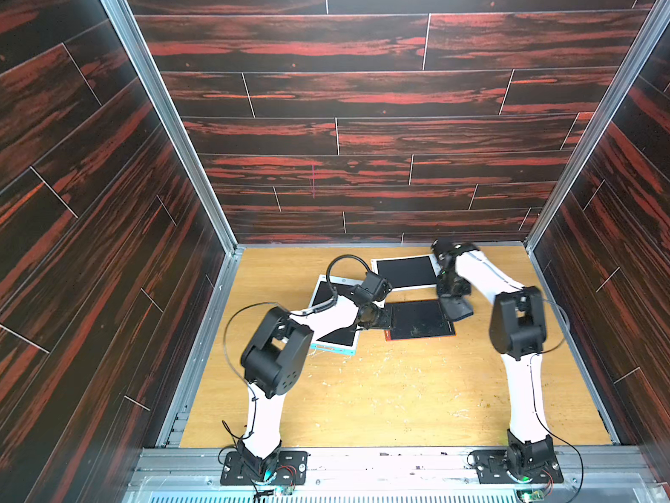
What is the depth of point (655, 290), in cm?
71.7
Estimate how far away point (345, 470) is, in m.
0.761
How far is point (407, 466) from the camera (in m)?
0.769
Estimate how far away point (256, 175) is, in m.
1.009
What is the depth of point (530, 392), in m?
0.631
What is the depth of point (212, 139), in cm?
91.8
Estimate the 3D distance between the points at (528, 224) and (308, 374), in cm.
96.7
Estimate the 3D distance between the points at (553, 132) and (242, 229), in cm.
108.3
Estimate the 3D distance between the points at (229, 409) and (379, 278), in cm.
54.5
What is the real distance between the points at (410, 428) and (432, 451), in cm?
7.2
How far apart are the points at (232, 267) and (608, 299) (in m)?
1.221
